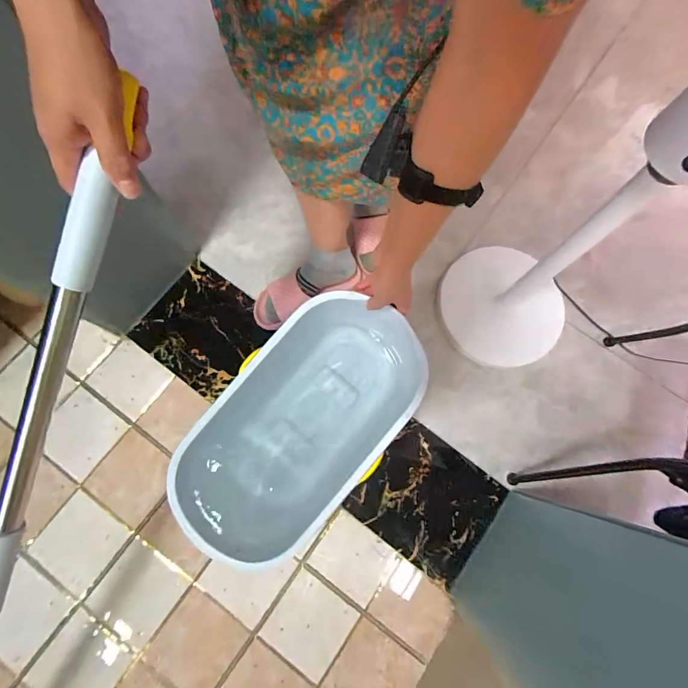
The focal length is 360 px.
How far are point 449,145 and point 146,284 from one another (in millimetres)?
742

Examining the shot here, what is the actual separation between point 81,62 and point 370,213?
2.077 ft

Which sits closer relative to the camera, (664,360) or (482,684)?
(482,684)

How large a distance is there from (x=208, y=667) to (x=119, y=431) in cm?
47.2

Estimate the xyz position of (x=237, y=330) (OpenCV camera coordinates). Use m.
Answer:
(-0.241, -0.031, 0.818)

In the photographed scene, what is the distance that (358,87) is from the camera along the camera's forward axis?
425 mm

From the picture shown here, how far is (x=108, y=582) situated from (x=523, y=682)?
74.1 cm

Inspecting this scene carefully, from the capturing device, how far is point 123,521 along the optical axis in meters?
0.702

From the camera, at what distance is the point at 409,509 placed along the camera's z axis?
737 mm

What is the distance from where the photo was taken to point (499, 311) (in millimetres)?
771

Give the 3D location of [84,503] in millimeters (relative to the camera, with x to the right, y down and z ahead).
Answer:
(-521, 320, 728)

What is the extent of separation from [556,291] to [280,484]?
2.383 feet

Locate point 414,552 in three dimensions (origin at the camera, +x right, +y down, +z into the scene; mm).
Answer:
(139, 413, 717)

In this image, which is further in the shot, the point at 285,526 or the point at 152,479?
the point at 152,479

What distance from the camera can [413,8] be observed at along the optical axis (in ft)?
1.177

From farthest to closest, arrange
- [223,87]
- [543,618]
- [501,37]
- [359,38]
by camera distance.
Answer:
[223,87] > [543,618] > [359,38] > [501,37]

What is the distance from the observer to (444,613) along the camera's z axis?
0.692m

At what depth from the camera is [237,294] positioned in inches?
32.98

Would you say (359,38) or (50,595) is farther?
(50,595)

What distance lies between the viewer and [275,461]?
69.7 cm

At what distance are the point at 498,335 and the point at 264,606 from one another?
2.336 ft

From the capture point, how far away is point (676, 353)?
2.708 ft

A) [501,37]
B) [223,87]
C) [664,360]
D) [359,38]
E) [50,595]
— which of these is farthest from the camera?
[223,87]
